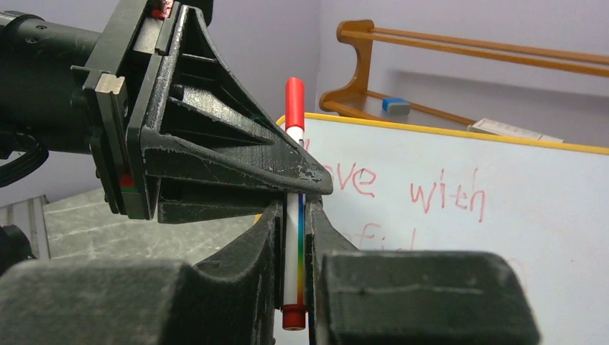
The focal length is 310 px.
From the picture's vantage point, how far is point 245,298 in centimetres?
6.1

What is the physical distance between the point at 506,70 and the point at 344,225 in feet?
1.50

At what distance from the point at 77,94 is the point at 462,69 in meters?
0.66

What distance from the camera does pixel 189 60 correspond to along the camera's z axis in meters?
0.15

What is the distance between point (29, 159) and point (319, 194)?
0.12 meters

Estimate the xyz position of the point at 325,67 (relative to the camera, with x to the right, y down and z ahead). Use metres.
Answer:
(0.045, -0.300, 0.900)

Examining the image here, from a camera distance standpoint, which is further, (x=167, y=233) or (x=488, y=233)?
(x=167, y=233)

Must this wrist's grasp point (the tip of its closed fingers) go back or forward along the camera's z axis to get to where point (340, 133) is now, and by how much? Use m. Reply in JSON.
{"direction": "forward", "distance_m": 0.181}

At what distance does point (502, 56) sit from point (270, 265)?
46.8cm

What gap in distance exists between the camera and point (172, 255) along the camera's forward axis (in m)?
0.49

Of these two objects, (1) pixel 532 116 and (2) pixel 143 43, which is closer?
(2) pixel 143 43

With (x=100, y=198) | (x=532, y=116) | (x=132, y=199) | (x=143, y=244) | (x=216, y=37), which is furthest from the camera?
(x=216, y=37)

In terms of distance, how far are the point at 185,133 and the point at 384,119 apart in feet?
1.58

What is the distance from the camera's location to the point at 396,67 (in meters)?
0.72

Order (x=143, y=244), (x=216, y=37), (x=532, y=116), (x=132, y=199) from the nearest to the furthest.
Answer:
1. (x=132, y=199)
2. (x=143, y=244)
3. (x=532, y=116)
4. (x=216, y=37)

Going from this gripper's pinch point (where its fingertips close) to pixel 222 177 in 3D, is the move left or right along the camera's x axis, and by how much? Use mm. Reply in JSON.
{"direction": "left", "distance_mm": 29}

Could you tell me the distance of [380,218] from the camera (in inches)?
12.22

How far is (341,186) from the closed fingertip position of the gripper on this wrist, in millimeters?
177

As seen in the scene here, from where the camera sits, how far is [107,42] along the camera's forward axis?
4.61 inches

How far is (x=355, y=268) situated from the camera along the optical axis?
0.04 meters

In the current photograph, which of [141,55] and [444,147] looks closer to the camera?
[141,55]

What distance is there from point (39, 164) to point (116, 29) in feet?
0.21

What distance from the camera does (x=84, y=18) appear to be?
535 millimetres

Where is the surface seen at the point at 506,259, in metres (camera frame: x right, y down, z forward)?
(0.181, 0.081, 0.284)

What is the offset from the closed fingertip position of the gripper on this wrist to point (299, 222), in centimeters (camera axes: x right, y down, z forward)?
(0.1, 0.3, -1.7)

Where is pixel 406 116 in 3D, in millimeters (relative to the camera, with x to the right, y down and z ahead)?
(188, -105, 604)

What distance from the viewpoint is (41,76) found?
116 mm
